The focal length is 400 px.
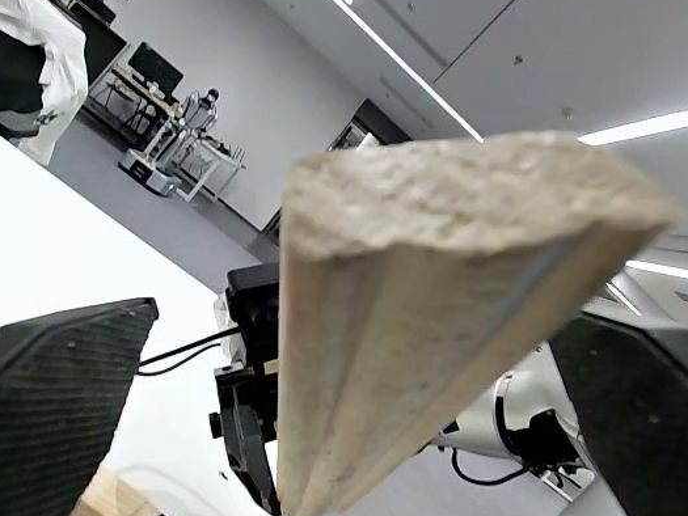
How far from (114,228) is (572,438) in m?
0.731

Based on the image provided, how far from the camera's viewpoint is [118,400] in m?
0.077

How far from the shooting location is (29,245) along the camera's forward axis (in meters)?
0.484

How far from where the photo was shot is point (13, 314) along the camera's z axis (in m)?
0.368

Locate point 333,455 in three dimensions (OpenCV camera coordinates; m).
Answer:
(-0.003, 0.050, 0.097)

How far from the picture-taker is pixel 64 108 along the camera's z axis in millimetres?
1548

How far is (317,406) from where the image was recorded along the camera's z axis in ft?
0.255

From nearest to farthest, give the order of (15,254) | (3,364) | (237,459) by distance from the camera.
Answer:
(3,364), (237,459), (15,254)

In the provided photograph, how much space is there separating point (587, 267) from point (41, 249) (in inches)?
23.65

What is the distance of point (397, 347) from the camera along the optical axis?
0.059 m

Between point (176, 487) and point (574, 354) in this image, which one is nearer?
point (574, 354)

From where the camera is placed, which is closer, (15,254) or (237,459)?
(237,459)

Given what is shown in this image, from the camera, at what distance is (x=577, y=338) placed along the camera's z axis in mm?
76

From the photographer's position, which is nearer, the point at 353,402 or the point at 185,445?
the point at 353,402

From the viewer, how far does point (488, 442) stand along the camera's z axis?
1.151ft

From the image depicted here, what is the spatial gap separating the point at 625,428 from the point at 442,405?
0.030 meters

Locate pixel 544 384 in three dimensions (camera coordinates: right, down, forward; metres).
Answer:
(0.161, 0.102, 0.315)

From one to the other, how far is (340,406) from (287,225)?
42 mm

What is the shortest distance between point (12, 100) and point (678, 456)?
191.1 cm

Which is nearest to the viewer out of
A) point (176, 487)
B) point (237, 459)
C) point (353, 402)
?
point (353, 402)

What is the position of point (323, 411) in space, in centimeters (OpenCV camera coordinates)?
(-0.4, 3.2, 7.9)

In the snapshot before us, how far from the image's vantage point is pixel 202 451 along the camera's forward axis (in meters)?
0.380
